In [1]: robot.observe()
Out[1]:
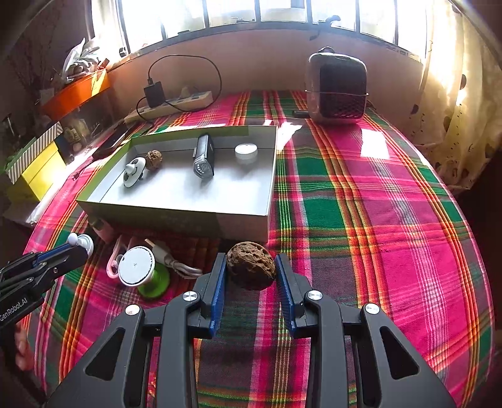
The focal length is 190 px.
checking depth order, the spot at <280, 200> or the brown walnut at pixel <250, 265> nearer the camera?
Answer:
Going with the brown walnut at pixel <250, 265>.
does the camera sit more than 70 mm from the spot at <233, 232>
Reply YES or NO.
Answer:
YES
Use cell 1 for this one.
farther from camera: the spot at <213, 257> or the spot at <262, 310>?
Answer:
The spot at <213, 257> is farther.
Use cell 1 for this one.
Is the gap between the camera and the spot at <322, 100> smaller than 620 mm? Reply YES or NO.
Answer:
YES
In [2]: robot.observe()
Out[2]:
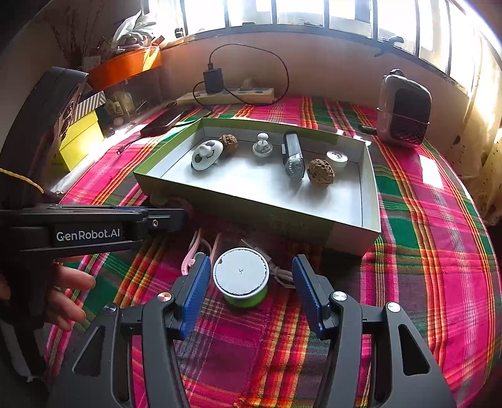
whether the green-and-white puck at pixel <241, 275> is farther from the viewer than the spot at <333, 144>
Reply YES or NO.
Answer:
NO
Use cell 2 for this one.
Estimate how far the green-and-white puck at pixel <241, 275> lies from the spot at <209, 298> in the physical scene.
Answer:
I'd say 41 mm.
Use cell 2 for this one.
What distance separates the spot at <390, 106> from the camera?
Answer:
About 221 mm from the camera.
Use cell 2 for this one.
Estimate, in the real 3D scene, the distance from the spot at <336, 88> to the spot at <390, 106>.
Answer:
Roughly 260 mm in a straight line.
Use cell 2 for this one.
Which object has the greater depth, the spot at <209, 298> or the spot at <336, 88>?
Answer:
The spot at <336, 88>.
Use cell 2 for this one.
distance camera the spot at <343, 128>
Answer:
It's roughly 304 mm from the lens.
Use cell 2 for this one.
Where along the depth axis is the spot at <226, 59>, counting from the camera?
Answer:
I'd say 434 mm.
